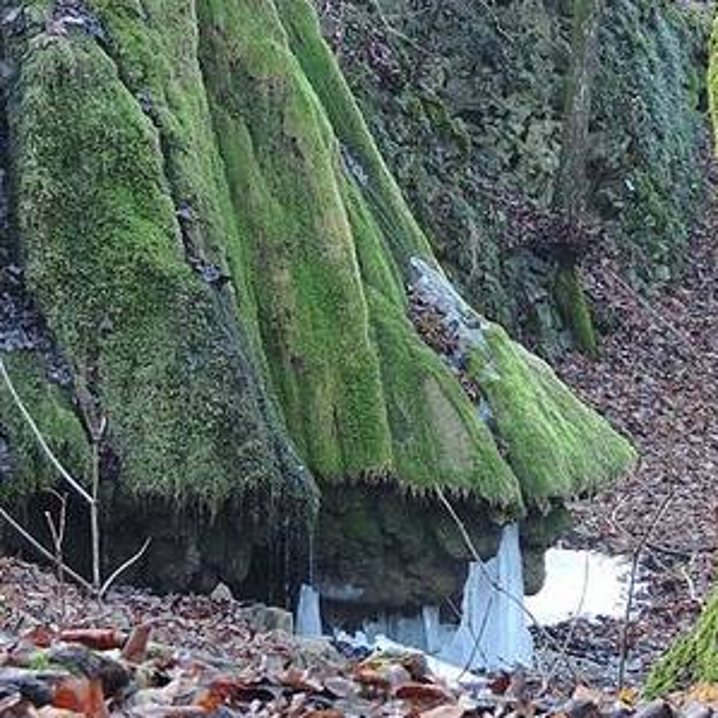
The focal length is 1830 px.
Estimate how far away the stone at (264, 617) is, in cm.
929.7
